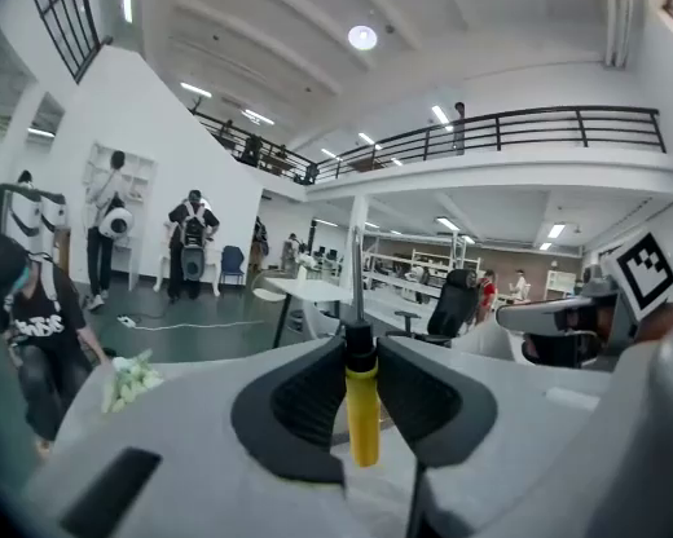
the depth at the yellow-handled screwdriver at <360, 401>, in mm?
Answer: Roughly 122mm.
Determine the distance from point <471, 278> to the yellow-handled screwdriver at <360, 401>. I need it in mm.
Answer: Roughly 1713mm in a straight line.
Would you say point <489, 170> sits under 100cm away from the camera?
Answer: No.
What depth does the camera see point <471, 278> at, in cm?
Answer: About 142.2cm from the camera.
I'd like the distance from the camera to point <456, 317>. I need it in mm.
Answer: 1458mm from the camera.
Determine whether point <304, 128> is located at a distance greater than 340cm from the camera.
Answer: Yes.
